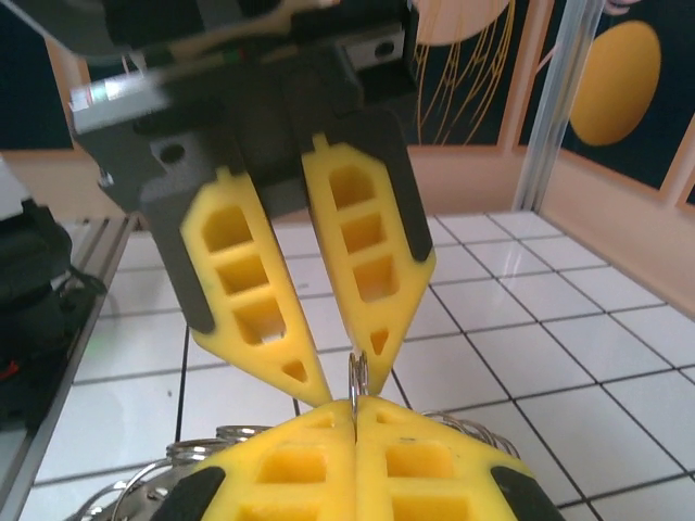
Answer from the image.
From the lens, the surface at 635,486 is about 33 centimeters away.
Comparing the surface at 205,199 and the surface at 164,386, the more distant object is the surface at 164,386.
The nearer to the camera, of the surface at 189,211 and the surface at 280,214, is the surface at 189,211.
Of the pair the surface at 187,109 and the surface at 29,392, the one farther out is the surface at 29,392.
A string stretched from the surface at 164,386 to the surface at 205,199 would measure 35 centimeters.
